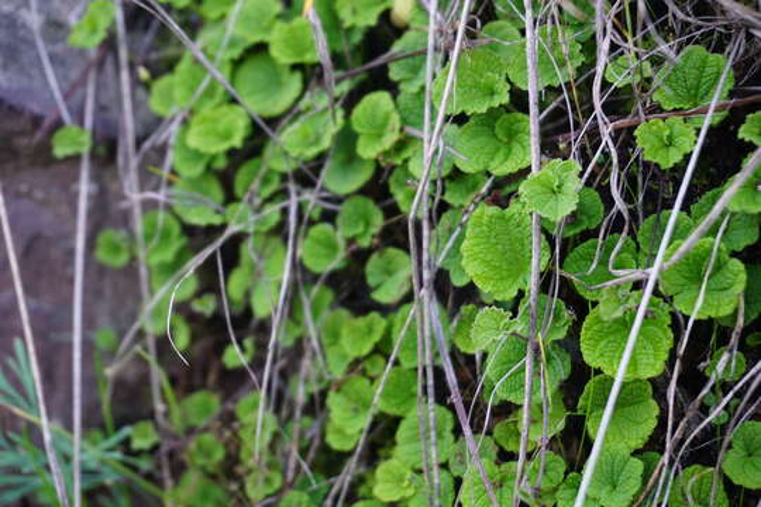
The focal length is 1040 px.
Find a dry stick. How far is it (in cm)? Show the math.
Pixel: (276, 314)
Opposite edges: (254, 461), (291, 182)
Apparent size = √((291 - 254)² + (461 - 182)²) = 281 px
Actual size ≈ 12.1 cm
Depth = focal length · actual size / apparent size = 1040 · 12.1 / 281 = 44.8 cm
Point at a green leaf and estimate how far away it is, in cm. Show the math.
Pixel: (499, 247)
Opposite edges: (496, 207), (502, 300)
Apparent size = √((502 - 496)² + (300 - 207)²) = 93 px
Actual size ≈ 3.5 cm
Depth = focal length · actual size / apparent size = 1040 · 3.5 / 93 = 39.1 cm
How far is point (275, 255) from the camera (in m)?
0.492
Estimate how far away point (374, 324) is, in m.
0.455
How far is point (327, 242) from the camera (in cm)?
47.6
